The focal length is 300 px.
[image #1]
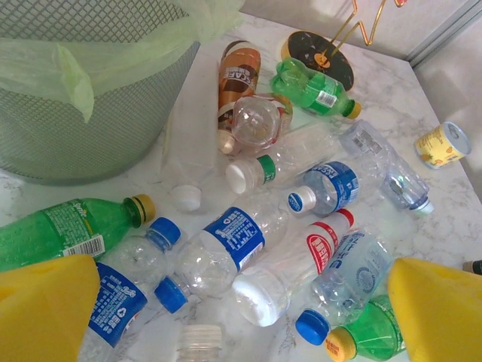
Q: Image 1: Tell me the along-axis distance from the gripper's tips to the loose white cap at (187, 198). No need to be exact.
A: about 7 in
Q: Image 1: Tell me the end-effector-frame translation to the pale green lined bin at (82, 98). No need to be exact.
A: 4 in left; 1 in up; 4 in forward
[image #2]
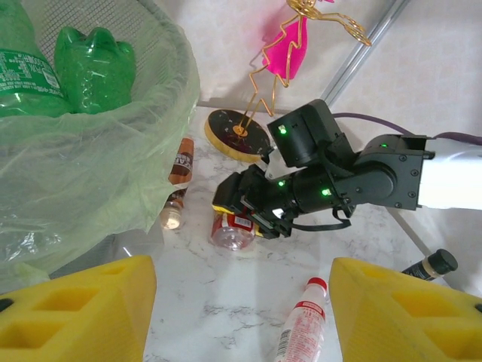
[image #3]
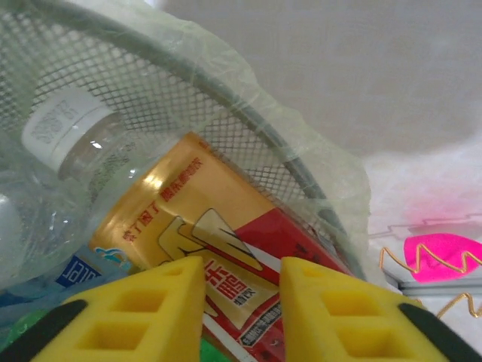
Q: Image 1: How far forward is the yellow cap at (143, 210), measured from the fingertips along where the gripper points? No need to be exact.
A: about 7 in
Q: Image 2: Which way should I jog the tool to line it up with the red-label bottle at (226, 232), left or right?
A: left
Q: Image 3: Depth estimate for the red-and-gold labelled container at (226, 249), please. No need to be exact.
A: about 4 in
